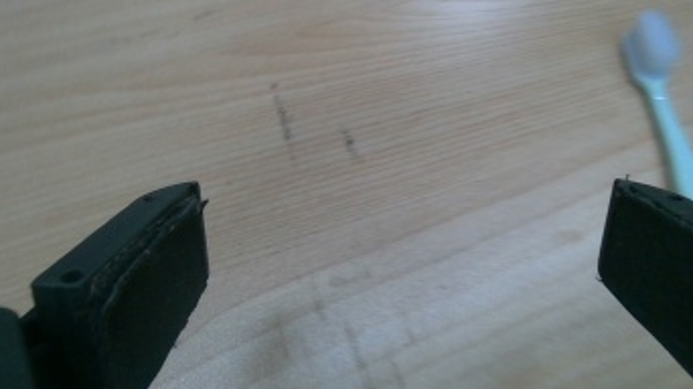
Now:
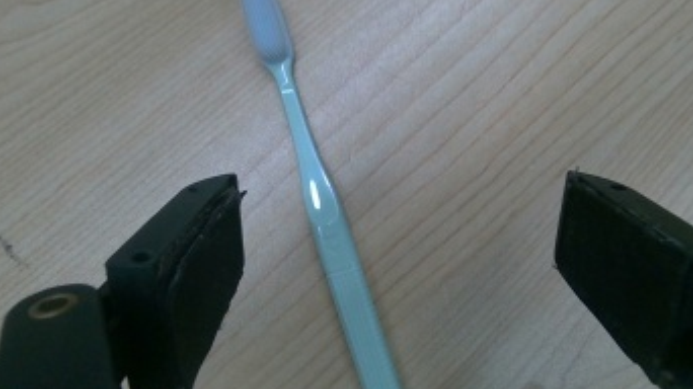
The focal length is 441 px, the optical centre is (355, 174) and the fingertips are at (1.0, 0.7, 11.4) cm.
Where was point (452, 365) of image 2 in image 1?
out of view
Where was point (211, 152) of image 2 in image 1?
[572, 129]
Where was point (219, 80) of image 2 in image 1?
[587, 81]
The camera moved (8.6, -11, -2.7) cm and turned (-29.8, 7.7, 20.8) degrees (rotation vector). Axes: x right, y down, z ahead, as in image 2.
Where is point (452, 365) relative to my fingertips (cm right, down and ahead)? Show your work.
Same point in image 1: out of view, so can't triangulate
Depth by eye ≈ 15.6 cm
Right of the camera = (x − centre x) × depth / focal length = (452 − 355) × 15.6 / 441 = 3.4 cm
Down from the camera = (y − centre y) × depth / focal length = (365 − 174) × 15.6 / 441 = 6.8 cm
Offset = (right, down, depth) − fingertips = (3.4, 6.8, 15.6) − (1.0, 0.7, 11.4) = (2.4, 6.1, 4.2) cm
Would the fingertips close on that exact spot? no
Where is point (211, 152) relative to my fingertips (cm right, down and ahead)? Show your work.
Same point in image 1: (572, 129)
Lens distortion: small
With the camera's turn undone = (572, 129) rotated by (29.8, -7.7, -20.8) degrees = (467, -214)
Disparity in y = -214 − 152 = -366 px
Pixels from centre = -214 − 174 = -388 px
Depth = (focal length × move down − pixels from centre × move ahead) / disparity = (441 × (-11) − (-388) × (-2.7)) / (-366) = (-4851 − 1047.6) / (-366) = -5898.6 / (-366) = 16.1 cm
Right of the camera = (x − centre x) × depth / focal length = (211 − 355) × 16.1 / 441 = -5.3 cm
Down from the camera = (y − centre y) × depth / focal length = (152 − 174) × 16.1 / 441 = -0.8 cm
Offset = (right, down, depth) − fingertips = (-5.3, -0.8, 16.1) − (1.0, 0.7, 11.4) = (-6.3, -1.5, 4.7) cm
Would the fingertips close on that exact spot? no
